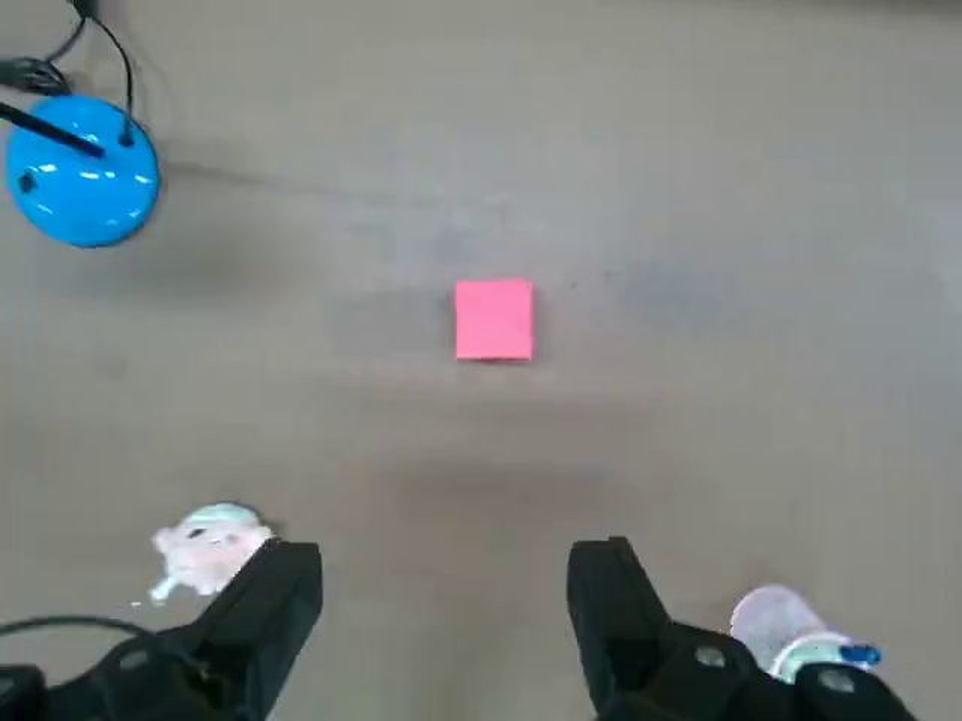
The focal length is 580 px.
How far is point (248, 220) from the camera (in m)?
0.565
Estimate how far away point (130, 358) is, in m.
0.579
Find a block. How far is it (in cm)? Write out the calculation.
Pixel: (492, 308)
Edge pixels: (493, 280), (493, 359)
Size in pixels = 359 - 280 = 79 px
Real size: about 6.3 cm
Depth = focal length * real size / size in pixels = 580 * 6.3 / 79 = 46.3 cm
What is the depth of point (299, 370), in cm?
58.4
